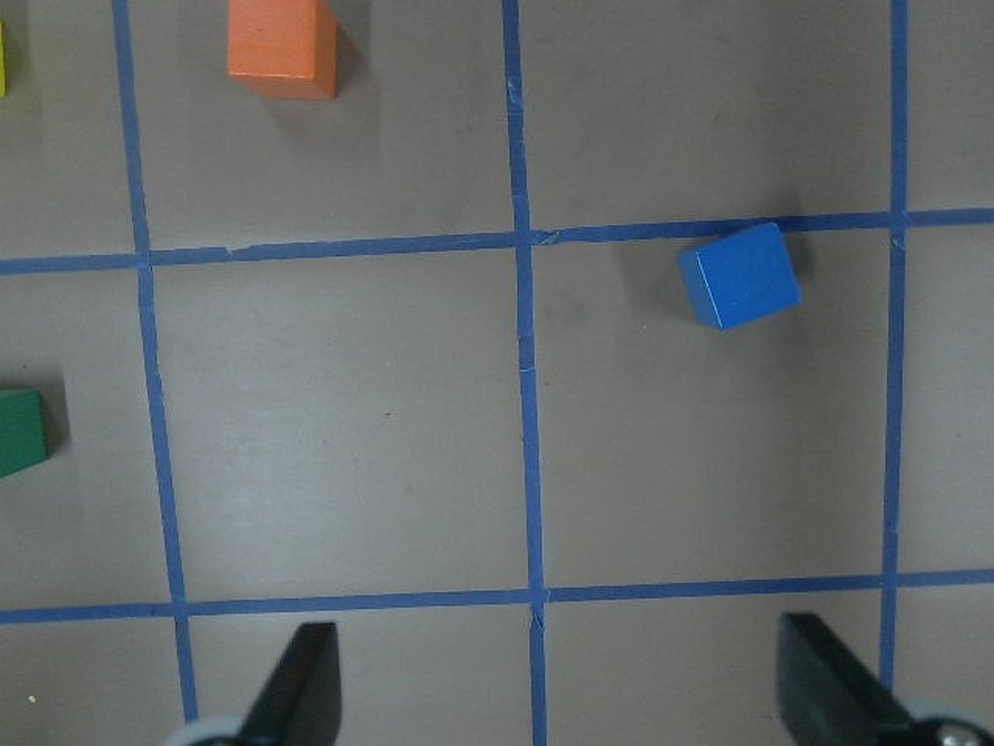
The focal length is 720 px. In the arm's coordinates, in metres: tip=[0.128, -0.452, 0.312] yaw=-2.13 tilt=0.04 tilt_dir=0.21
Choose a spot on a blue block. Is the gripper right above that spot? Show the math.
Blue block: pixel (740, 280)
Going straight down, the gripper lands at: (533, 429)
Gap right in the picture ≈ 0.119 m
Gap up in the picture ≈ 0.092 m
Picture right, in the arm's axes = (cos(yaw), sin(yaw)) = (cos(-2.13), sin(-2.13)) = (-0.531, -0.848)
Picture up, in the arm's axes = (-sin(yaw), cos(yaw)) = (0.848, -0.531)
Move = gap right × picture right + gap up × picture up = 0.119 × (-0.531, -0.848) + 0.092 × (0.848, -0.531) = (0.015, -0.150) m
New position = tip + move = (0.128, -0.452) + (0.015, -0.150) = (0.143, -0.602) m
Length of the move = √(0.015² + (-0.150)²) = 0.151 m
Lined up (within 0.02 m)? 0.151 ≥ 0.02, so no
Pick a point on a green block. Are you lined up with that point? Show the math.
Green block: pixel (22, 431)
Going straight down, the gripper lands at: (533, 429)
Gap right in the picture ≈ -0.328 m
Gap up in the picture ≈ 0.007 m
Picture right, in the arm's axes = (cos(yaw), sin(yaw)) = (cos(-2.13), sin(-2.13)) = (-0.531, -0.848)
Picture up, in the arm's axes = (-sin(yaw), cos(yaw)) = (0.848, -0.531)
Move = gap right × picture right + gap up × picture up = -0.328 × (-0.531, -0.848) + 0.007 × (0.848, -0.531) = (0.180, 0.274) m
New position = tip + move = (0.128, -0.452) + (0.180, 0.274) = (0.308, -0.178) m
Length of the move = √(0.180² + 0.274²) = 0.328 m
Lined up (within 0.02 m)? 0.328 ≥ 0.02, so no
